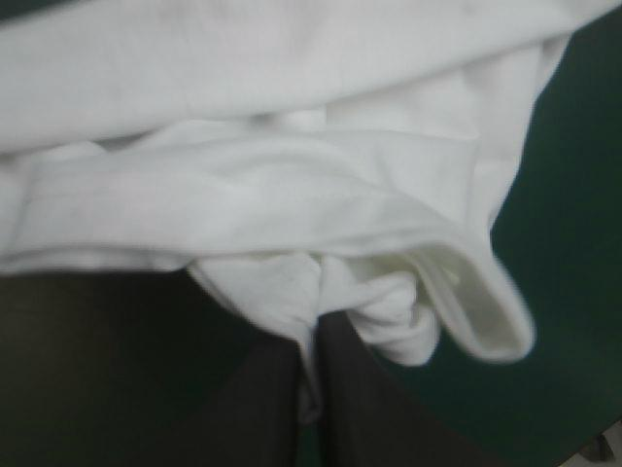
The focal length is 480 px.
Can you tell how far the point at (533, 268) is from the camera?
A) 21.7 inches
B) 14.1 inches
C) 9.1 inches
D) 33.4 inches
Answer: C) 9.1 inches
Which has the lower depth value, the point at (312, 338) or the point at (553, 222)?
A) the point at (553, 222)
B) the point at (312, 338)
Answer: B) the point at (312, 338)
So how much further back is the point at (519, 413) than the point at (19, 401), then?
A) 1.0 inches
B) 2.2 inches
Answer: B) 2.2 inches
